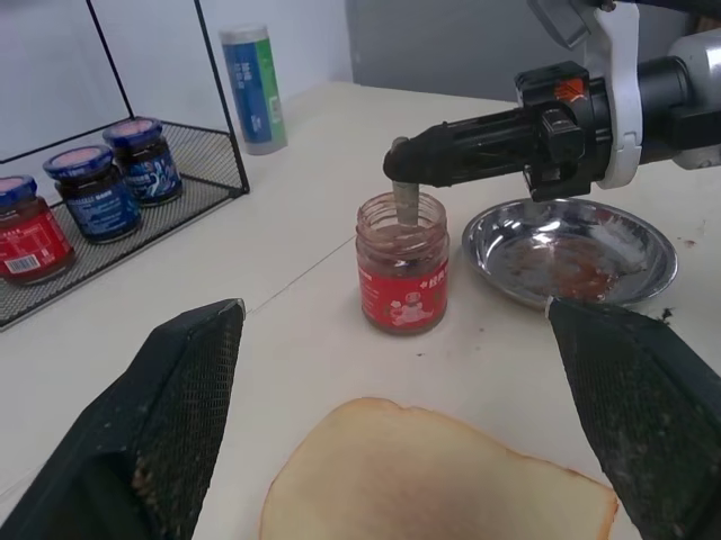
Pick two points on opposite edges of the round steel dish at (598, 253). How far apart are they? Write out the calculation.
True size ~ 13.5 cm
Edges: (468, 253), (675, 253)
Size in pixels = 675 - 468 = 207 px
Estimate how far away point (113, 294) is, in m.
0.366
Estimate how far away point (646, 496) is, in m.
0.068
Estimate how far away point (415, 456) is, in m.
0.214
